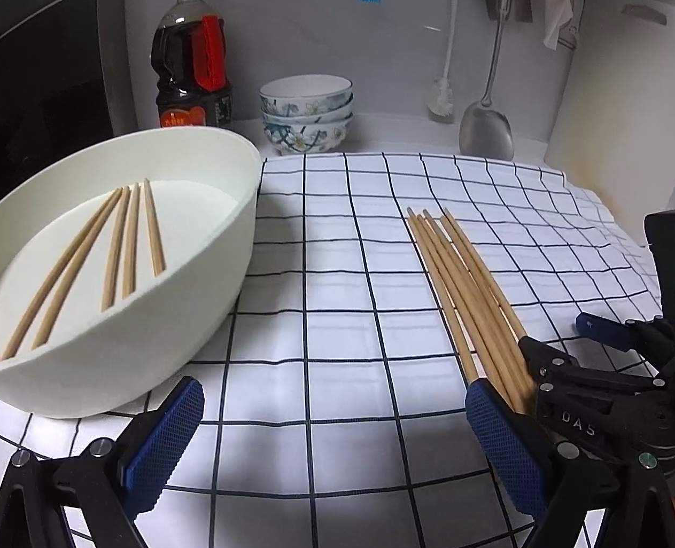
(1) What distance is point [378, 294] from the camera at?
A) 0.434 meters
B) 0.817 meters
C) 0.231 meters
D) 1.537 meters
Solution: C
(2) Point [533, 384] is how far from the camera?
A) 0.172 meters
B) 0.095 meters
C) 0.029 meters
D) 0.053 meters
Solution: A
(3) How far apart are point [533, 384] and point [382, 83] in real space, point to point?
A) 0.443 meters
B) 0.712 meters
C) 0.276 meters
D) 1.144 meters
Solution: A
(4) Point [479, 409] — depth?
A) 0.012 meters
B) 0.097 meters
C) 0.048 meters
D) 0.024 meters
Solution: B
(5) Of point [316, 268] and point [388, 148], which lies nearer to the camera?
A) point [388, 148]
B) point [316, 268]
Solution: B
(6) What is the distance between the camera and point [382, 83]?
A) 0.429 meters
B) 0.713 meters
Solution: A
(7) What is the depth value of point [364, 541]?
A) 0.109 meters
B) 0.053 meters
C) 0.026 meters
Solution: A
